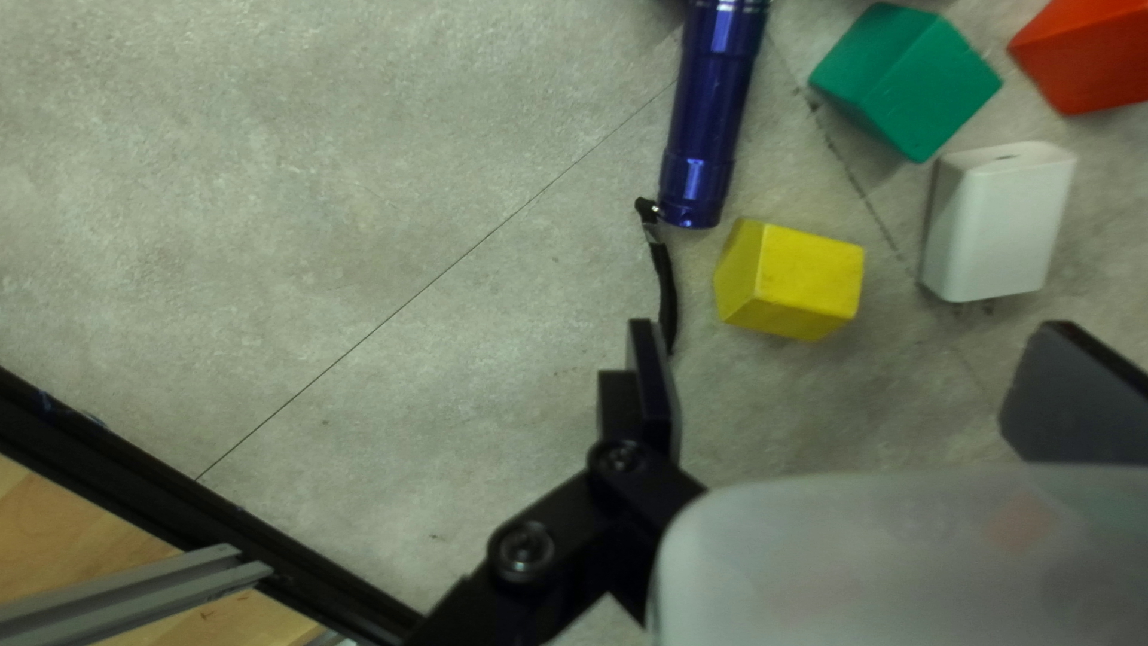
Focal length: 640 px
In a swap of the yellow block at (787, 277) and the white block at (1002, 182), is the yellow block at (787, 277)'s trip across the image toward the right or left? right
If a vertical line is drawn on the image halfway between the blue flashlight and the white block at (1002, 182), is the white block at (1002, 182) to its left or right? right
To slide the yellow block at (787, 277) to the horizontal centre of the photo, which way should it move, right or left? left
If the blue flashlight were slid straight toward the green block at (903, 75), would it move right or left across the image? right
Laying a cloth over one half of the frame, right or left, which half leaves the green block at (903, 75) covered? right
